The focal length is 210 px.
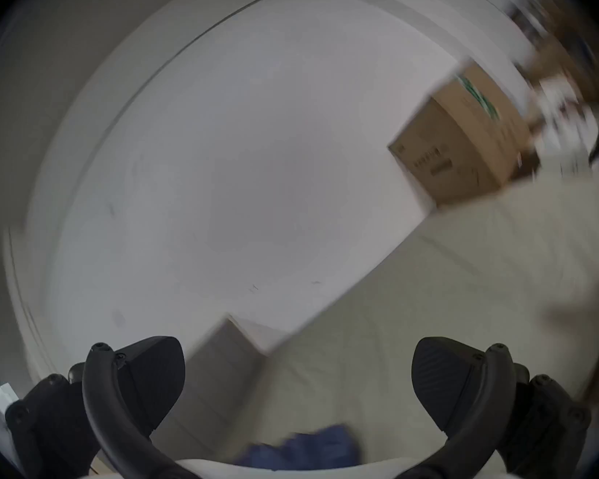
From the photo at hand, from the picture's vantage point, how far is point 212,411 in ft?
2.001

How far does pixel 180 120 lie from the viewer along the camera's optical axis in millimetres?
1286

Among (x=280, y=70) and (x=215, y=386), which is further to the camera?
(x=280, y=70)

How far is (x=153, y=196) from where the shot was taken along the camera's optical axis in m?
1.321

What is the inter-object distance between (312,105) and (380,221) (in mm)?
893

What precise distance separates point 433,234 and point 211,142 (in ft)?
4.907

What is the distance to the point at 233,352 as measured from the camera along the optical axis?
1.017 m

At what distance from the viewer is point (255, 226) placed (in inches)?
50.05

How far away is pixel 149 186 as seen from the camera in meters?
1.322

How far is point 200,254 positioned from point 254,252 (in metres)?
0.391

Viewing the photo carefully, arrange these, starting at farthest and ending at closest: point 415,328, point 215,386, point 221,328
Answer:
point 221,328 → point 215,386 → point 415,328

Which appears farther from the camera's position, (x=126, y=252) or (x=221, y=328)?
(x=126, y=252)

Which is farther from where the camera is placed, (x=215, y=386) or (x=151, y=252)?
(x=151, y=252)

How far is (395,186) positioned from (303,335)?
1.051 meters

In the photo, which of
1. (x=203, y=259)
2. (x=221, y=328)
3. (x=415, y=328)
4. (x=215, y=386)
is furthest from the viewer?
(x=203, y=259)

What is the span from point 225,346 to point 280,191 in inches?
38.23

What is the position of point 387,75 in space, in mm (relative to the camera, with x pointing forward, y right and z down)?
(1145, 660, -1231)

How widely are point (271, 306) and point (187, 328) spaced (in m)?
0.714

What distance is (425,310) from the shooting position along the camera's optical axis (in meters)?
0.528

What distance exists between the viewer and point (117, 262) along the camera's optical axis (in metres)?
1.363

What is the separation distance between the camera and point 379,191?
1.208 m

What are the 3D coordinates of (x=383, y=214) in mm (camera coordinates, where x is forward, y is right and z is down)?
(1212, 523, -155)

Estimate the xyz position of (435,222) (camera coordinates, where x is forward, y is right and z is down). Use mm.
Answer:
(1002, 761, -99)
